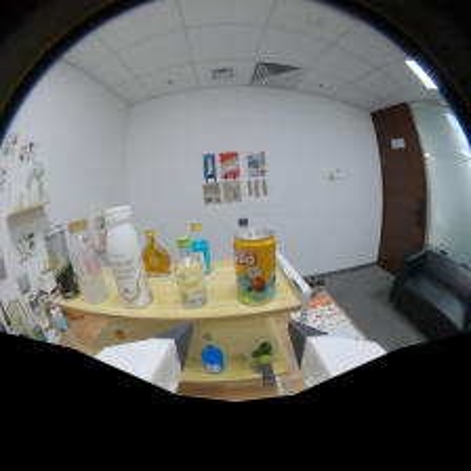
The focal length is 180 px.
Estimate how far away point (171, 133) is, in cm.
175.3
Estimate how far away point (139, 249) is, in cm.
23.8
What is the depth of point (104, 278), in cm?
25.7
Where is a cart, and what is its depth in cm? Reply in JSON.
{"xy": [169, 312], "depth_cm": 22.8}
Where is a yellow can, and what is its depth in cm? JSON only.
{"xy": [255, 268], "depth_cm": 21.9}
